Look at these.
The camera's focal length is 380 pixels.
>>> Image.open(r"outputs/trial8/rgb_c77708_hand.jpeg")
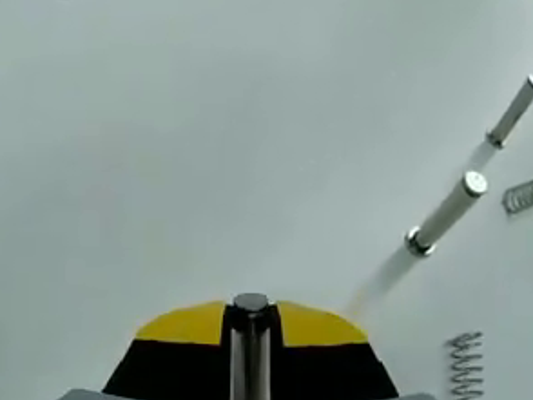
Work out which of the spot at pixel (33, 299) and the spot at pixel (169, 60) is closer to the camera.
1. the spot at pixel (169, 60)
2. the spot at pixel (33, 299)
2.
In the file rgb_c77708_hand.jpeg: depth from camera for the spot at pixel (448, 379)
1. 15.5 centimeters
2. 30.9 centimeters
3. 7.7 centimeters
1.
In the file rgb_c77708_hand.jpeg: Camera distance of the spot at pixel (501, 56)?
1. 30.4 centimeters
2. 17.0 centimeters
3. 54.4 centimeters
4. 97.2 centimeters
1.
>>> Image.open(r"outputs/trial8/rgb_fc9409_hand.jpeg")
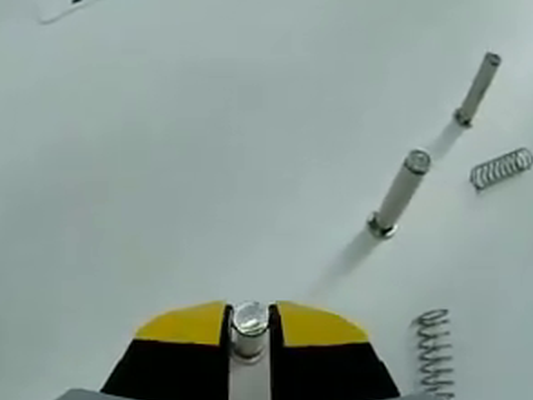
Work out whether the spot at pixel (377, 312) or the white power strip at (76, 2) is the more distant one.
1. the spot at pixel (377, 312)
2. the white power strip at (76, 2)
2.
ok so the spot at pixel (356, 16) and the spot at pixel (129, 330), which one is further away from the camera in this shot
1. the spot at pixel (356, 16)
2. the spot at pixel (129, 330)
1.
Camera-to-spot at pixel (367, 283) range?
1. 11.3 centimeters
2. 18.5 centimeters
2.
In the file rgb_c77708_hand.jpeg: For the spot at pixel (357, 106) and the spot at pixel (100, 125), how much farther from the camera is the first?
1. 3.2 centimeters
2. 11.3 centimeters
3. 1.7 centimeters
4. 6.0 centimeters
1.
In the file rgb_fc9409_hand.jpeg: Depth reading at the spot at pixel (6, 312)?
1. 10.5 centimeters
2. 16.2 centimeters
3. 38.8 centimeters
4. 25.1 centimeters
2.
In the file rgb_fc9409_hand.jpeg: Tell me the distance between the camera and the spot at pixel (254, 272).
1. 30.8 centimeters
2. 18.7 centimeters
2.
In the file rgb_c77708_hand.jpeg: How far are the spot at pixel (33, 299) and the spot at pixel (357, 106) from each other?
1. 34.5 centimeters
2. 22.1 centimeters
2.
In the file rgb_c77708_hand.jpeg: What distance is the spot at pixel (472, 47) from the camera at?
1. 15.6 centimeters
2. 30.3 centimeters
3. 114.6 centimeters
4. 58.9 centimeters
2.
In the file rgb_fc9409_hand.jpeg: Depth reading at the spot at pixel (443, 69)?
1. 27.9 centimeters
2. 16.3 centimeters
1.
